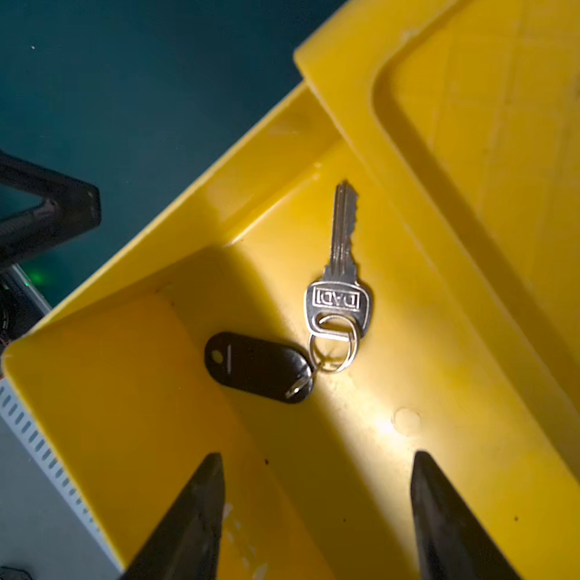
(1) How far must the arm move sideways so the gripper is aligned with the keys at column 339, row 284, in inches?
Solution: 0.4 inches to the right
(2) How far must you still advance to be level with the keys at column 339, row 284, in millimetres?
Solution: About 63 millimetres
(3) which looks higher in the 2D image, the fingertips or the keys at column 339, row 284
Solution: The keys at column 339, row 284
